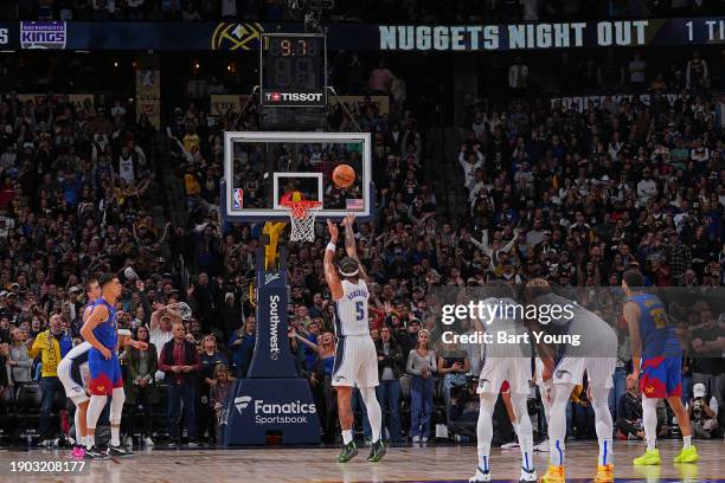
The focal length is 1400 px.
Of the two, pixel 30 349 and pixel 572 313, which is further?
pixel 30 349

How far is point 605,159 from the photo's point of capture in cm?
2923

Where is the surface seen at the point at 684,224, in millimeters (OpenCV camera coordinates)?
(6161, -329, 26891)

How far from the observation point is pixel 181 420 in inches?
808

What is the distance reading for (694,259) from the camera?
2605 cm

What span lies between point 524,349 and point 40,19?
64.1 ft

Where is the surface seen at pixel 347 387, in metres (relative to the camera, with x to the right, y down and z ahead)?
(-0.18, 1.74, 16.67)

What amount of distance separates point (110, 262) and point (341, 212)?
7.25 metres

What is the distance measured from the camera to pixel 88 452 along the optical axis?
17156 millimetres

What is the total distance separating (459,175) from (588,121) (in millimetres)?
3087

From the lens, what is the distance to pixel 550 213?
27.5 meters

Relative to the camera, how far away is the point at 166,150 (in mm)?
31234

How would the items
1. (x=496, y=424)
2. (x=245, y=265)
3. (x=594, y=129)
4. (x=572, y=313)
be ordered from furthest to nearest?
(x=594, y=129), (x=245, y=265), (x=496, y=424), (x=572, y=313)

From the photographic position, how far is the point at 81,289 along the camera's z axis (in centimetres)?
2270

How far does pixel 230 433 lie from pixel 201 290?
5.14 m

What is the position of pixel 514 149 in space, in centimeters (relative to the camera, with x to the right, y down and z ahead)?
(325, -196, 2995)

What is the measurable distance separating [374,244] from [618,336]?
5716mm

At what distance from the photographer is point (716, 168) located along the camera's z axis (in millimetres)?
28828

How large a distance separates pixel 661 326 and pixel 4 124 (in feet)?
57.6

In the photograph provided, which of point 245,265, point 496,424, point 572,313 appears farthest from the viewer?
point 245,265

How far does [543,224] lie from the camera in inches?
1091
